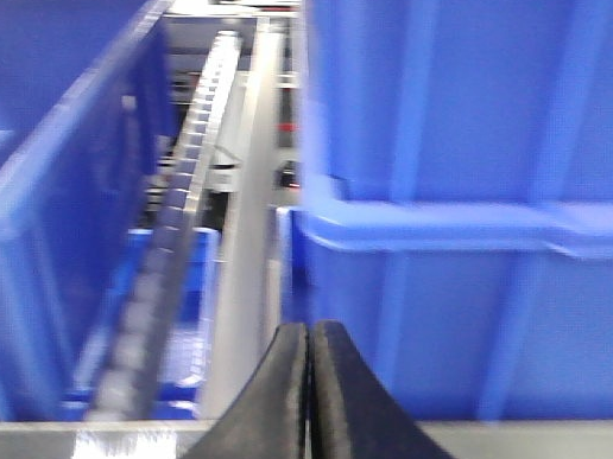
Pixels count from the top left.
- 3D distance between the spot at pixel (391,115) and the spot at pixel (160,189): 434 millimeters
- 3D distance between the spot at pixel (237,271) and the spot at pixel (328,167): 199 millimeters
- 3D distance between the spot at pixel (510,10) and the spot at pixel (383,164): 87 millimeters
